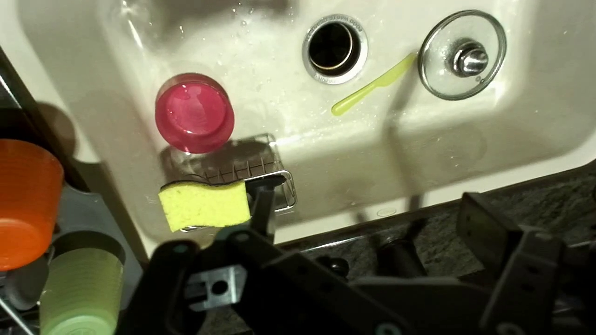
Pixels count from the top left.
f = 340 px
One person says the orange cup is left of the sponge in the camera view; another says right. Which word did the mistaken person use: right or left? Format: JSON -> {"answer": "right"}
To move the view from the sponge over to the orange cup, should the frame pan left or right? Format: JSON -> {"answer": "left"}
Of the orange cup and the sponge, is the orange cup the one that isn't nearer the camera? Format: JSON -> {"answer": "no"}
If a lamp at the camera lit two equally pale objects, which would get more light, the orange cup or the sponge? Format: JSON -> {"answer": "the orange cup"}
